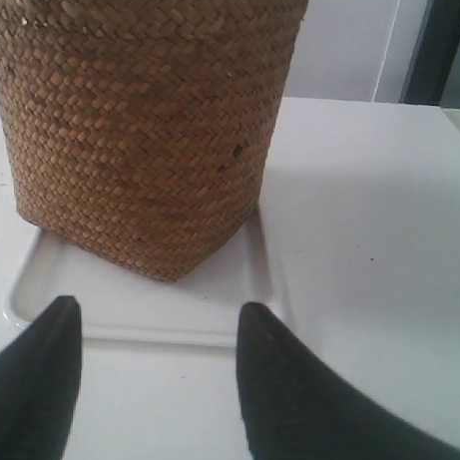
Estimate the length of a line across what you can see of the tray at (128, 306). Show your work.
Actual size ≈ 18.7 cm
Edge pixels: (6, 300), (271, 276)
Size in the image = √((271 − 6)² + (300 − 276)²) = 266 px
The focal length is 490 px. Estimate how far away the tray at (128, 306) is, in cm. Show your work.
Depth = focal length × actual size / size in the image = 490 × 18.7 / 266 = 34.4 cm
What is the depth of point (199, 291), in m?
0.345
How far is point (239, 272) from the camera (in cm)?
36.2
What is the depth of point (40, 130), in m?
0.279
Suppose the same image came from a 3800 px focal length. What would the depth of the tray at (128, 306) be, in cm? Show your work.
Depth = focal length × actual size / size in the image = 3800 × 18.7 / 266 = 267.1 cm
